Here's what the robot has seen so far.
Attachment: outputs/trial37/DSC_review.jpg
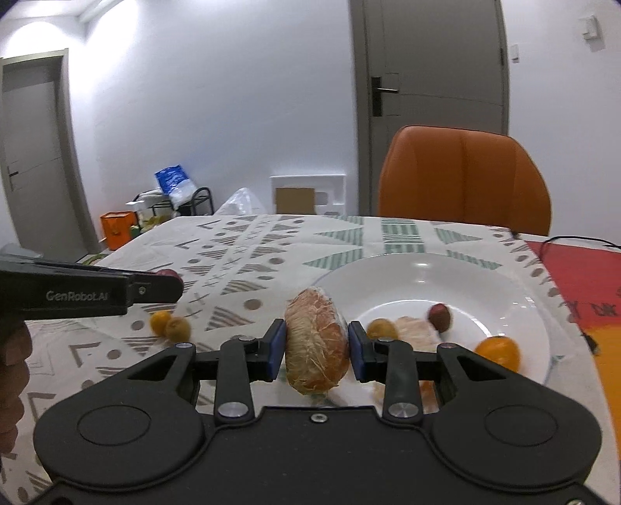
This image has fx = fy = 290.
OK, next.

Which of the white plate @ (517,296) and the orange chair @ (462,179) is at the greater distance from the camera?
the orange chair
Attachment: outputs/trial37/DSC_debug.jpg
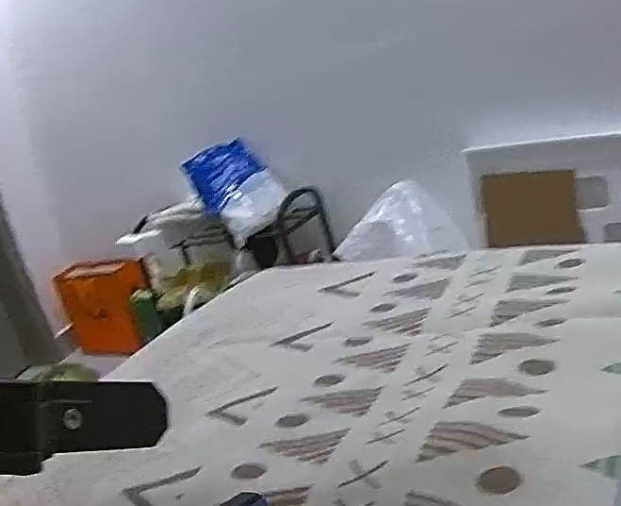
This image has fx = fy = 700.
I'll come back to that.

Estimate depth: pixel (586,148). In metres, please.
1.56 metres
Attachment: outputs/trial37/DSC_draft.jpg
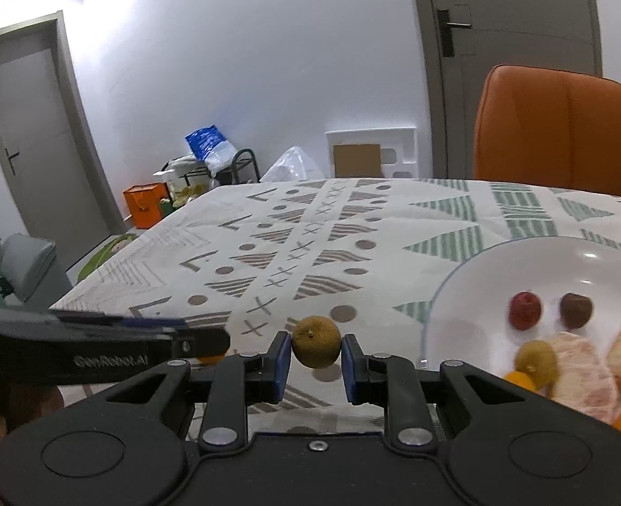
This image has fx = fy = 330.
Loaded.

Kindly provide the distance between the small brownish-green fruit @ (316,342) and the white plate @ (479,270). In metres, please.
0.13 metres
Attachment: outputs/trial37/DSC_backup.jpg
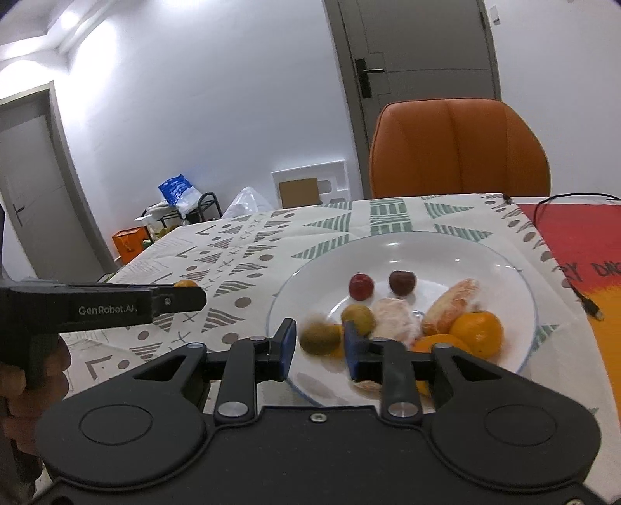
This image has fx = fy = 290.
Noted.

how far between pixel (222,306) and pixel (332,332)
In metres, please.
0.20 metres
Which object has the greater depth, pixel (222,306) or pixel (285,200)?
pixel (285,200)
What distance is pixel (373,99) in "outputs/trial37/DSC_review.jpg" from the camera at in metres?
1.40 metres
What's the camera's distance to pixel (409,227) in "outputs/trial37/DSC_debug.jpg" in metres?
1.68 metres
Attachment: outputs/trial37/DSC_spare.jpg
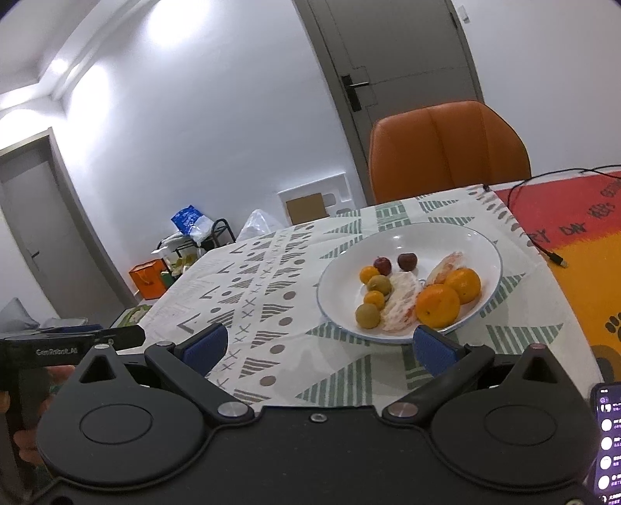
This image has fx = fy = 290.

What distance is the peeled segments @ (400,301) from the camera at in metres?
0.29 metres
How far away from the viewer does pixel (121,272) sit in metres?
2.38 metres
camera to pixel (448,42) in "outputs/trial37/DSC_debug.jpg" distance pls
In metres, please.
1.68 metres
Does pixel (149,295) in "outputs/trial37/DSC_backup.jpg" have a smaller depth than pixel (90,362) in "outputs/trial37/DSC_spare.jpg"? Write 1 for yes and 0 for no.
0
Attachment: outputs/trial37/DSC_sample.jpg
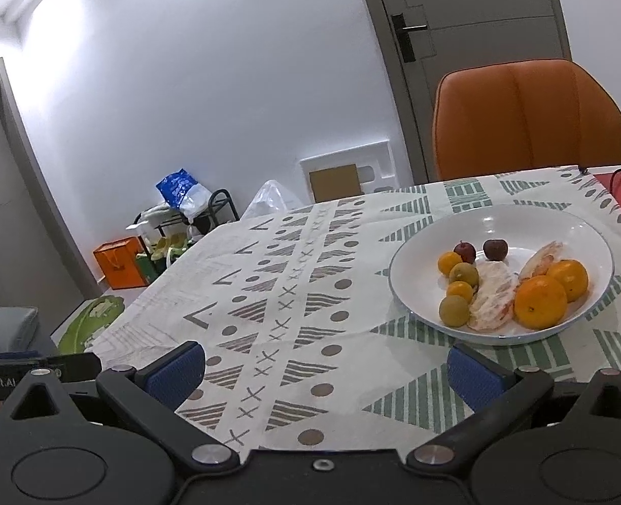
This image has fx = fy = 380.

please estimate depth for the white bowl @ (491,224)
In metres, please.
0.37 metres
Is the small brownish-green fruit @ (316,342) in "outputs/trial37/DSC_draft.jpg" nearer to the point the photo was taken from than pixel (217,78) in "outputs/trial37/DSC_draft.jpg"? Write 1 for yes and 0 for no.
1
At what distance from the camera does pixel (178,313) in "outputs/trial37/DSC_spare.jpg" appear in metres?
0.46 metres
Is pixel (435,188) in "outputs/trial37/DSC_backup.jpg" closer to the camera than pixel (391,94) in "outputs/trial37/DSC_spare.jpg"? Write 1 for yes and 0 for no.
1
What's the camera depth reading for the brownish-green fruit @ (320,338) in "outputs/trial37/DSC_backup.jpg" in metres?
0.13 metres
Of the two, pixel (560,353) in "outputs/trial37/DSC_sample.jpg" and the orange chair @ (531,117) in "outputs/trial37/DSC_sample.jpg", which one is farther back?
the orange chair @ (531,117) in "outputs/trial37/DSC_sample.jpg"
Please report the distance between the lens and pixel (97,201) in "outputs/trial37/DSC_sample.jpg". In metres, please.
2.38 metres
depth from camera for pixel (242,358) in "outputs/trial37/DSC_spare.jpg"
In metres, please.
0.32 metres
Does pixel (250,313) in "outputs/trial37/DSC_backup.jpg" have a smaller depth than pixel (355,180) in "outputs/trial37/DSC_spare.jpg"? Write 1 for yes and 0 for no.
1
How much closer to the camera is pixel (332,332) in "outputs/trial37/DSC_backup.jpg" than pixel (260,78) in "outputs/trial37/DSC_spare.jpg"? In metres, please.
1.37 metres
